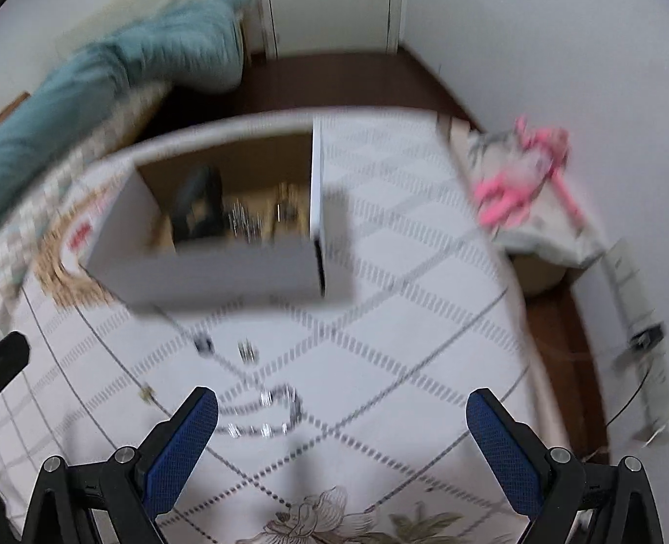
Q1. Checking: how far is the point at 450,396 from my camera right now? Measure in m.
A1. around 0.174 metres

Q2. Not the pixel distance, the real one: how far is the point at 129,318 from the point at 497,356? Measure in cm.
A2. around 29.6 centimetres

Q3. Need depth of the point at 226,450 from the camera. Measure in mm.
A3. around 161 millimetres

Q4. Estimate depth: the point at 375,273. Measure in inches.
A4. around 8.9 inches

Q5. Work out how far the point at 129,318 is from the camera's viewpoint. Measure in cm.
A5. around 21.4 centimetres

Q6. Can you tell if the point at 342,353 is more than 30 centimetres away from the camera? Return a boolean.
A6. false

